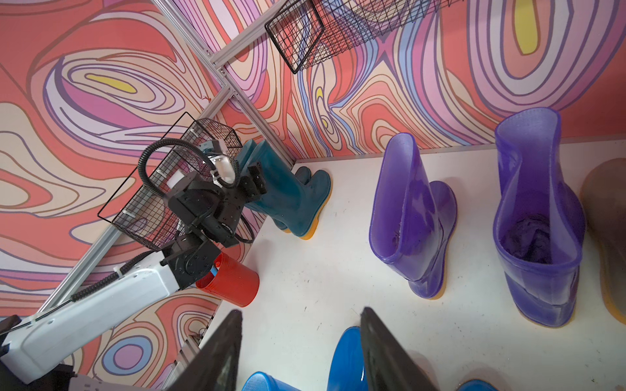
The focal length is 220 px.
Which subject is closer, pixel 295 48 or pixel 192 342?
pixel 295 48

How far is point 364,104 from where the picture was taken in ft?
2.087

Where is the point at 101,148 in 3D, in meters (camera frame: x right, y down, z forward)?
(-0.538, -0.111, 0.529)

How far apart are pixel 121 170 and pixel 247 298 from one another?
47.8 centimetres

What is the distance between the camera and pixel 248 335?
59.7 centimetres

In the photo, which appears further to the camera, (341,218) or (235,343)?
(341,218)

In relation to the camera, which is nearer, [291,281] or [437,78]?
[437,78]

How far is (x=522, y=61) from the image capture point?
0.425m

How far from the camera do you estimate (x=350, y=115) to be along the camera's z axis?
0.689 m

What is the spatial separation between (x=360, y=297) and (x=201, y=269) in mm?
339

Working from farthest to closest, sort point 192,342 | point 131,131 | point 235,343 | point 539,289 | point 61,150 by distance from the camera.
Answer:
point 192,342, point 131,131, point 61,150, point 539,289, point 235,343

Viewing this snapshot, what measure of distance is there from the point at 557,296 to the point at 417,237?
0.122m

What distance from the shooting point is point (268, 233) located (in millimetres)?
796

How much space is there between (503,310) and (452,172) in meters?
0.293

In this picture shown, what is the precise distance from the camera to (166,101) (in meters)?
0.636

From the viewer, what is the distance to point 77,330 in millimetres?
267

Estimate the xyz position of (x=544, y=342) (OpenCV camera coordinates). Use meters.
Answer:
(0.331, 0.196, 0.333)

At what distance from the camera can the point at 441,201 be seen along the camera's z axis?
1.586 feet

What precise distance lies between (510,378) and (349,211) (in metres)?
0.421

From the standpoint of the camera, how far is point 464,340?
1.231 ft

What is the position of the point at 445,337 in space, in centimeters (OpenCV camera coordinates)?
(22.7, 22.8, 38.9)

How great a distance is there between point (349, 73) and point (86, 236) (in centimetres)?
77.2

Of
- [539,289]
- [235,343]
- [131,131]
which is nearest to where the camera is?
[235,343]
